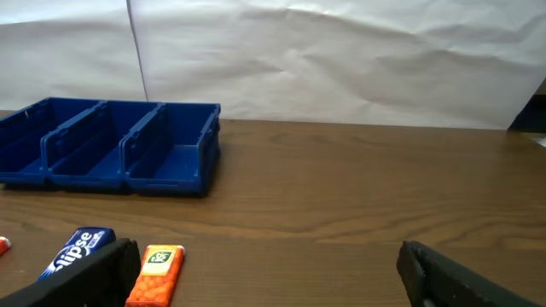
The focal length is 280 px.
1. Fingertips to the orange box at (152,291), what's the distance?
19.8 cm
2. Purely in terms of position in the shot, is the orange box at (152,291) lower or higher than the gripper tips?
lower
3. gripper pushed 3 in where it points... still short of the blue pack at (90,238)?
yes
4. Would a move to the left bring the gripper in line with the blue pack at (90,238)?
yes
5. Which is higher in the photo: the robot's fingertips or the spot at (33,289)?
the robot's fingertips
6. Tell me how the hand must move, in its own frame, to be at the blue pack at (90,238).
18.6 cm to the left; 13.2 cm down; 13.0 cm forward
